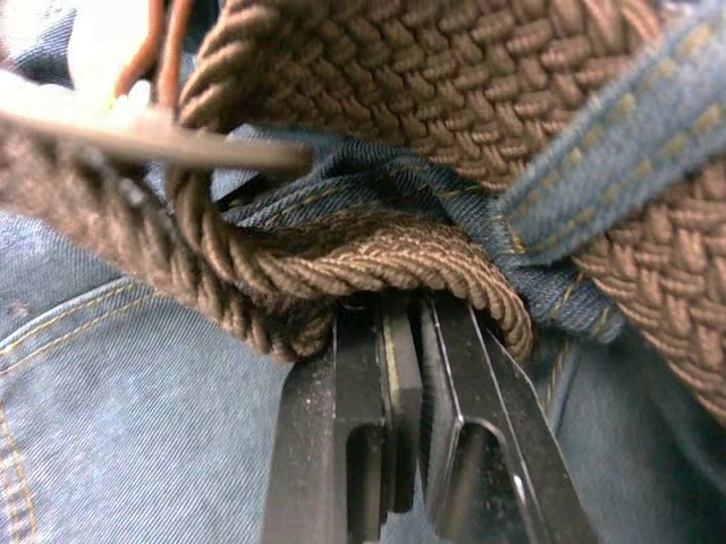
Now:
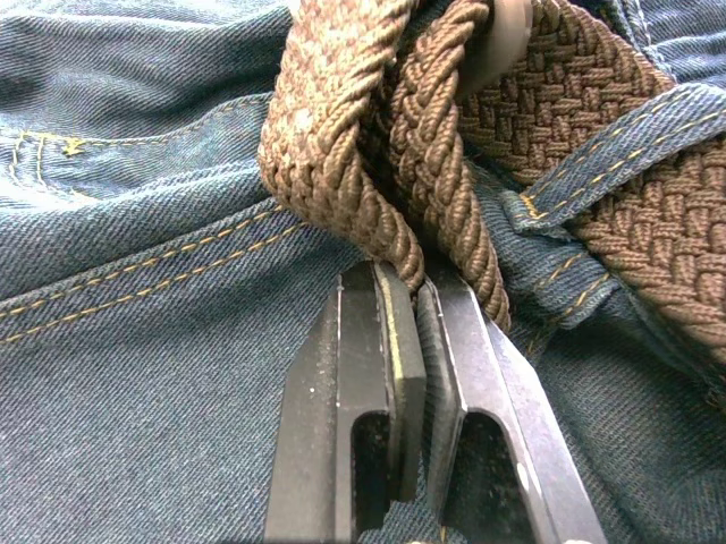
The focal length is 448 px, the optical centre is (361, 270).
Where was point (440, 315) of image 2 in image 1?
moved
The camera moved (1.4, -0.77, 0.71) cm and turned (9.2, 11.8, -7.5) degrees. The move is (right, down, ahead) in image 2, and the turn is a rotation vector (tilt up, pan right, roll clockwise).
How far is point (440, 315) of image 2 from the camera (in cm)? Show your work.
Same point in image 1: it moved, so can't triangulate
Estimated depth ≈ 6.9 cm
